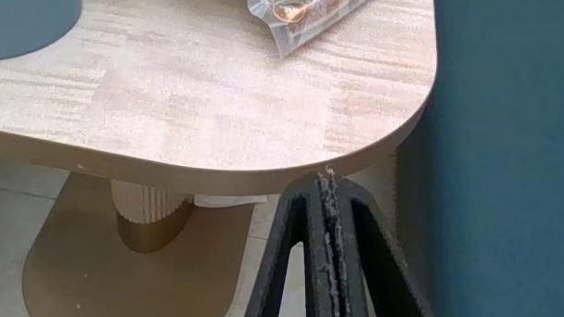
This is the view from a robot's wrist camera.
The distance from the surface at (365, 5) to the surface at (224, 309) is twenty-seven inches.
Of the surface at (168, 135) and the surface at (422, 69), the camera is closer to the surface at (168, 135).
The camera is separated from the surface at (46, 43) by fourteen inches.
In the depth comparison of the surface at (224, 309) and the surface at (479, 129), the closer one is the surface at (479, 129).
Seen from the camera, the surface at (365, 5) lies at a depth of seventeen inches.
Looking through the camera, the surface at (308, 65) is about fifteen inches away.
